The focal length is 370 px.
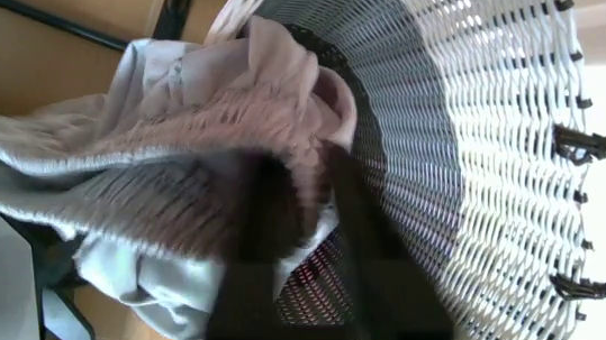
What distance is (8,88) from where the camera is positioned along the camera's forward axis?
0.47 meters

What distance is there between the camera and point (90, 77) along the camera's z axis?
51.1cm

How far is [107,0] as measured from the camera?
0.49 meters

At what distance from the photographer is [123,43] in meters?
0.52

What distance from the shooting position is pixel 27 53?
0.47 m

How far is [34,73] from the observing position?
1.583 ft

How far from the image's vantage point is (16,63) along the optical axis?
471mm

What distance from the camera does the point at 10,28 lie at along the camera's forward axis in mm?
458

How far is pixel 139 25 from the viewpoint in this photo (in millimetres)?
520
